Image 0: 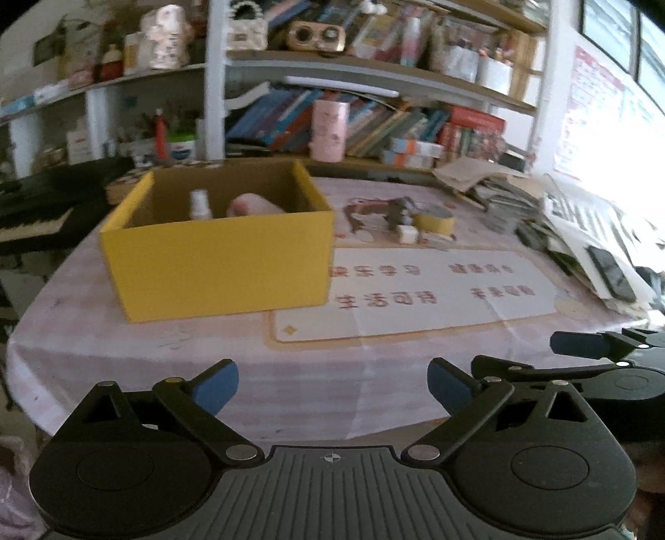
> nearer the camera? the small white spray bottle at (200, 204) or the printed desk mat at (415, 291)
small white spray bottle
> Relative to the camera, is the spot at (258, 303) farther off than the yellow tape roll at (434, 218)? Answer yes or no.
No
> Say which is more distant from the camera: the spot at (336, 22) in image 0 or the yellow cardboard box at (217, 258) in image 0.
spot at (336, 22) in image 0
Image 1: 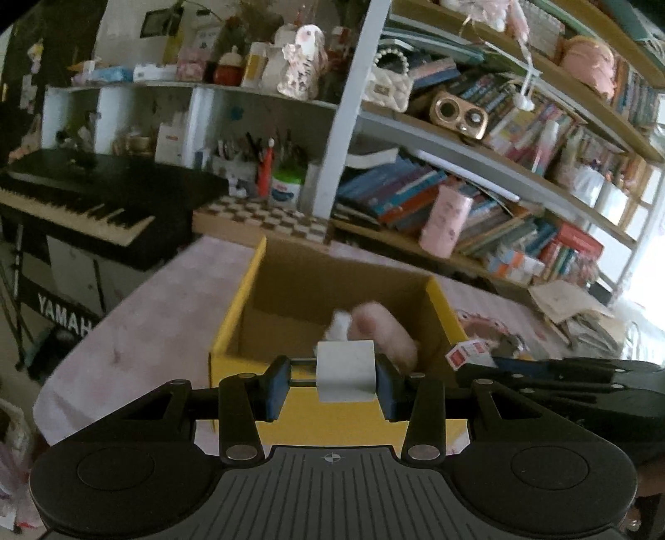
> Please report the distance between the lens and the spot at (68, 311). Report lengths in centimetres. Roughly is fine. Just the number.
73
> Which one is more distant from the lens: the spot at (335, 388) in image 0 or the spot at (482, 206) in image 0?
spot at (482, 206) in image 0
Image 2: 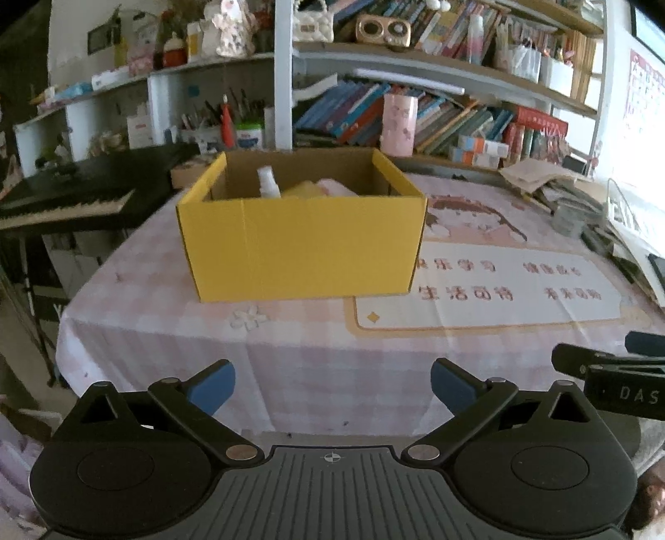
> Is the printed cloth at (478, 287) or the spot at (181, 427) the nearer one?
spot at (181, 427)
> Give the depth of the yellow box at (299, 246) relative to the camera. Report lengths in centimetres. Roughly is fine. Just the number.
29
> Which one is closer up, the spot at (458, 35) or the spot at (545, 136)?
spot at (458, 35)
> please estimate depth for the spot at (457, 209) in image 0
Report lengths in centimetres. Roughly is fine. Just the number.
69
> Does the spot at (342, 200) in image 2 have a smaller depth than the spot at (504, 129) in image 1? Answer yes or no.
Yes
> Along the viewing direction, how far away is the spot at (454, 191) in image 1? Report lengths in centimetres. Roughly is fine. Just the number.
64
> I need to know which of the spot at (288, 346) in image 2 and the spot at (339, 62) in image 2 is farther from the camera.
spot at (339, 62) in image 2
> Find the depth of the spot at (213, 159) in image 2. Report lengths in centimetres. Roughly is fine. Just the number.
65
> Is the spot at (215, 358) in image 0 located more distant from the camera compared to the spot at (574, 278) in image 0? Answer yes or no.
No
